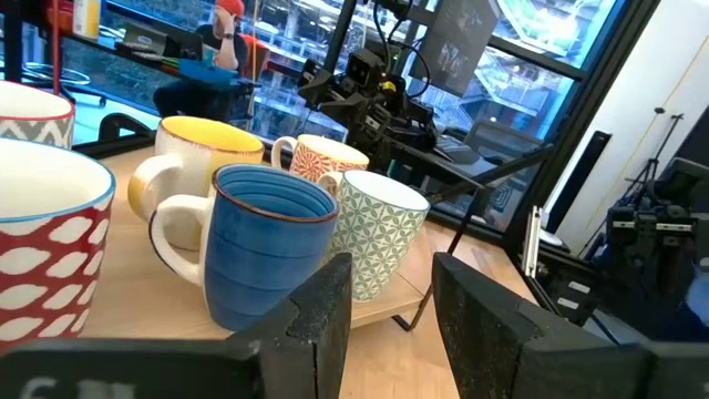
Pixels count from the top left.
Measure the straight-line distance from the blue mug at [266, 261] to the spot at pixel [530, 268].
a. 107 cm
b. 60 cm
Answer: b
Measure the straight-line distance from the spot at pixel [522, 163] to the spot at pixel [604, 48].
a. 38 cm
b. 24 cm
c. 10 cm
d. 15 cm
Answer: b
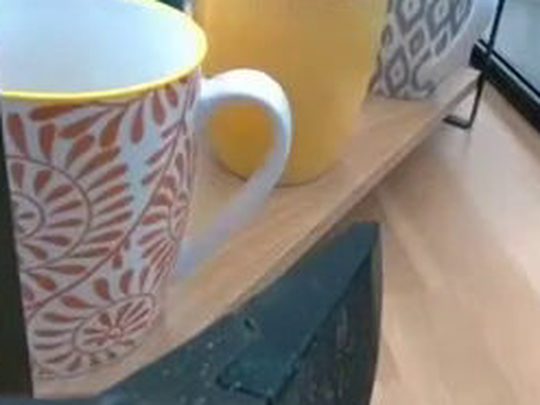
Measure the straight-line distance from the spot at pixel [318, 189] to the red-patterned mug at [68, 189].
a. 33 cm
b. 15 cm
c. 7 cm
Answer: b
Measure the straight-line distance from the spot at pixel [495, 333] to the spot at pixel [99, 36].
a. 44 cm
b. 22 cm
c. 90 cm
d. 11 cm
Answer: b
